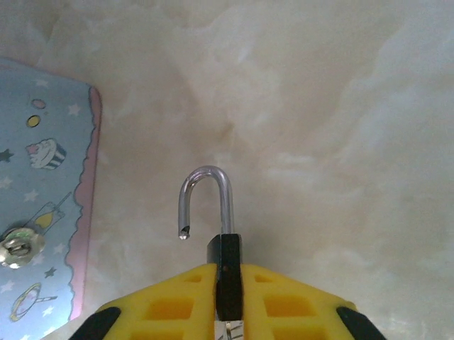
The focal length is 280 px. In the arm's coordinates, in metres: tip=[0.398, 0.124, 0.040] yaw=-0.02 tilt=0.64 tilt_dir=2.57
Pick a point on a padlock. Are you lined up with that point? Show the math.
Padlock: pixel (228, 265)
Going straight down, the gripper lands at: (265, 248)
Offset right in the image ≈ 0.003 m
Offset up in the image ≈ 0.006 m (measured parallel to the ground, though from here the point appears below the landing spot)
Image right, in the arm's axes = (cos(yaw), sin(yaw)) = (cos(-0.02), sin(-0.02)) = (1.000, -0.020)
Image up, in the arm's axes = (-sin(yaw), cos(yaw)) = (0.020, 1.000)
Move = offset right × image right + offset up × image up = 0.003 × (1.000, -0.020) + 0.006 × (0.020, 1.000) = (0.003, 0.006) m
Target = tip + move = (0.398, 0.124) + (0.003, 0.006) = (0.401, 0.130) m
Length of the move = √(0.003² + 0.006²) = 0.007 m
Lined up (within 0.02 m)? 0.007 < 0.02, so yes
